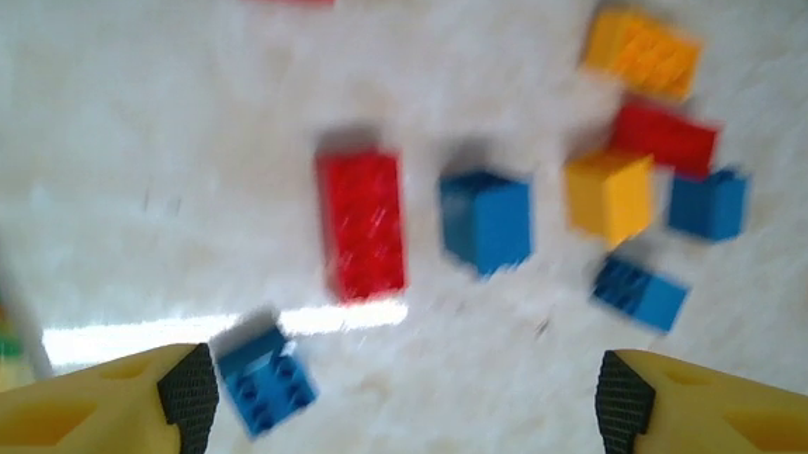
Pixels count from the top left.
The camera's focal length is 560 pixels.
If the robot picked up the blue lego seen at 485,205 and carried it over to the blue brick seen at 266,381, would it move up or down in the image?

down

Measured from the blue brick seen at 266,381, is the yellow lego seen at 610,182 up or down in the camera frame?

up

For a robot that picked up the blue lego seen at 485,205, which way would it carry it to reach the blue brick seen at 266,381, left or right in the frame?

left

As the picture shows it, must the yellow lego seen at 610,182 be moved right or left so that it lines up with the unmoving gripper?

left

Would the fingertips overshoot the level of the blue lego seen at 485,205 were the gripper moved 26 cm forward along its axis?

yep

